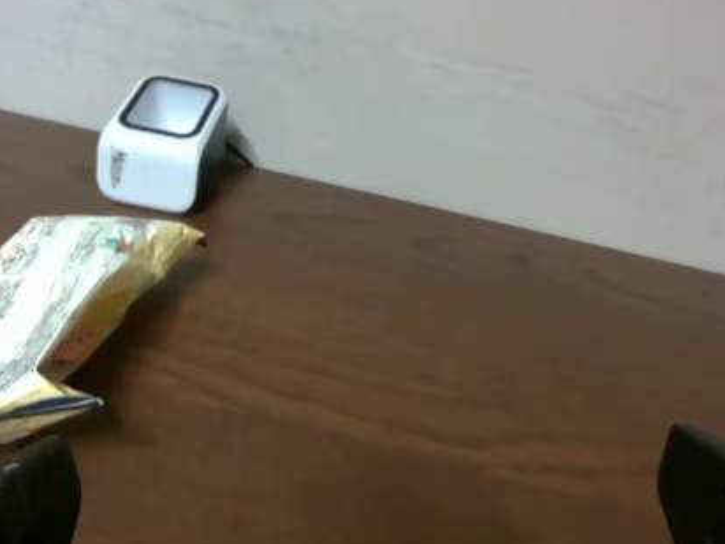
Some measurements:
1. Judging by depth only, is the surface at <298, 483> nearer to the viewer than the surface at <315, 154>?
yes
2. Judging by depth only, is the surface at <530, 111> nearer to the viewer than the surface at <562, 405>?
no
3. Judging by depth only, is the surface at <641, 456> nearer to the viewer than the surface at <358, 189>?
yes
4. Measure how far the surface at <530, 111> and the surface at <562, 405> are from each other. Roughly is fine. Reply in plain English.
Roughly 31 cm in a straight line.
5. Taking depth into account, what's the distance between the surface at <641, 456> and the surface at <289, 235>? Roughly is fine. Reply in plain English.
roughly 32 cm
6. Tell me the distance between the camera and the surface at <289, 235>. Roughly is fine. Reply in plain English.
It's about 51 cm away.
7. Distance of the surface at <315, 154> relative to the surface at <358, 189>? Roughly is fine. Reply in plain English.
Roughly 6 cm in a straight line.
